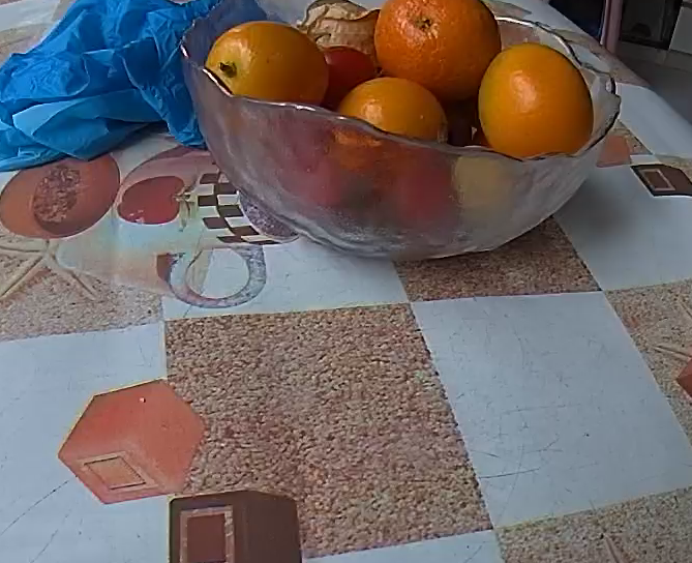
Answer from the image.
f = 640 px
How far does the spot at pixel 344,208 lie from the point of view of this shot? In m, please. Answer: 0.155m
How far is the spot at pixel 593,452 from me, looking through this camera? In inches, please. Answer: 5.5in
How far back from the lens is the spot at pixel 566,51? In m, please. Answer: 0.199m
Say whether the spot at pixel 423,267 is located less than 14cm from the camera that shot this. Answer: no
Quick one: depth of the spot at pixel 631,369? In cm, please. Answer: 16.1cm
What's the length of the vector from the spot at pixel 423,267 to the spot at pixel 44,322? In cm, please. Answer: 10.5cm
